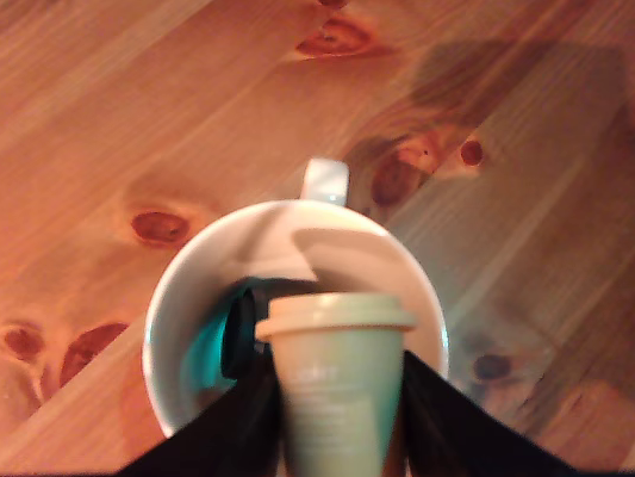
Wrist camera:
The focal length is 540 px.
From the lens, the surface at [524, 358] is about 0.23 m away.
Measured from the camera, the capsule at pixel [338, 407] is 0.10 m away.
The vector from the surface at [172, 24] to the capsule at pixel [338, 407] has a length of 0.22 m.
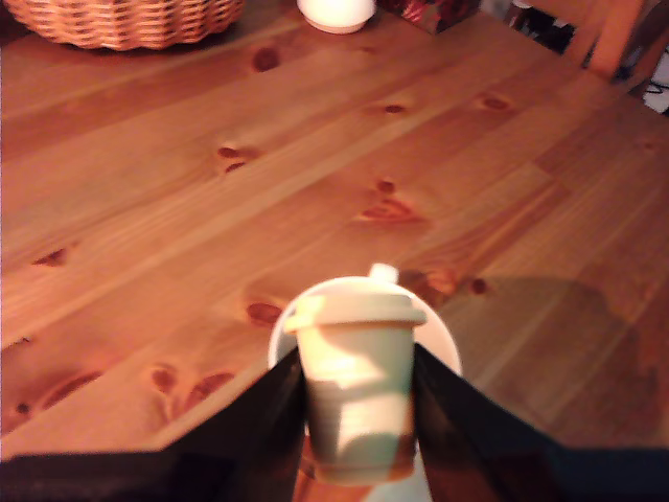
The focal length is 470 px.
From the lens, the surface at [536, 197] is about 0.39 m away.
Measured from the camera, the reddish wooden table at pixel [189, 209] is 0.33 m away.
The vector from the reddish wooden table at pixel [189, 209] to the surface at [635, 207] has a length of 0.36 m.
